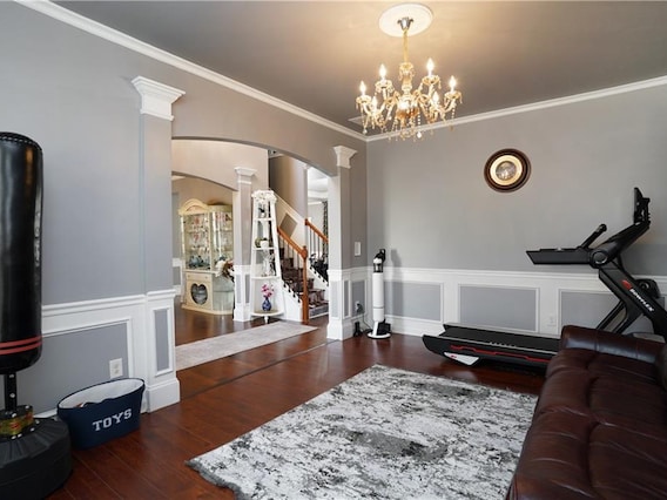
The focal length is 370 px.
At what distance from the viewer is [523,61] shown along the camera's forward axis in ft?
10.5

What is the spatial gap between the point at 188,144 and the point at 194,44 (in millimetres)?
3222

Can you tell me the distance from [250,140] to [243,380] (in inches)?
92.3

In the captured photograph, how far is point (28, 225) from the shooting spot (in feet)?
6.35

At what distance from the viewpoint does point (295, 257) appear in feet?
26.2

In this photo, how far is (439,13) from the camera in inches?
98.0

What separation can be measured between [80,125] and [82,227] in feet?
2.28

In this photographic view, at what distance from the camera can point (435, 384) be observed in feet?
11.1

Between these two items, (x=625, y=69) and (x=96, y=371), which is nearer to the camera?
(x=96, y=371)

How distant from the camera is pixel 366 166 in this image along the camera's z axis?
5.53 meters

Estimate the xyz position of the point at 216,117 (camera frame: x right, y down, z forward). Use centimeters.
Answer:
(-107, -120, 339)

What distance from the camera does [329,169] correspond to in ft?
15.9

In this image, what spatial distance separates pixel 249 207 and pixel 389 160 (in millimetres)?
2691

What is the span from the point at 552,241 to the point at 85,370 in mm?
4594

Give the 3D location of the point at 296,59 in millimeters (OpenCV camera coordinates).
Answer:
(-307, -1574, 3086)

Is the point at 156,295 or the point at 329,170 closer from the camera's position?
the point at 156,295

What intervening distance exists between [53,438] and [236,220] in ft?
15.7

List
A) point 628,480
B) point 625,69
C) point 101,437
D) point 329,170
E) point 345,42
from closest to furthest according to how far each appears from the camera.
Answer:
point 628,480 → point 101,437 → point 345,42 → point 625,69 → point 329,170

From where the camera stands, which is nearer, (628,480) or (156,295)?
(628,480)

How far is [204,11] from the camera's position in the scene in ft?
8.00

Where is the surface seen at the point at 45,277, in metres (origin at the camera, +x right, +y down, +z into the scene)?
(-1.84, 0.18, 2.35)

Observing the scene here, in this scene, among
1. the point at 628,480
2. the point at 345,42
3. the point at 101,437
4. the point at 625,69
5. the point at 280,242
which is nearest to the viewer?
the point at 628,480

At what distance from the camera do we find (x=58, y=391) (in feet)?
7.88
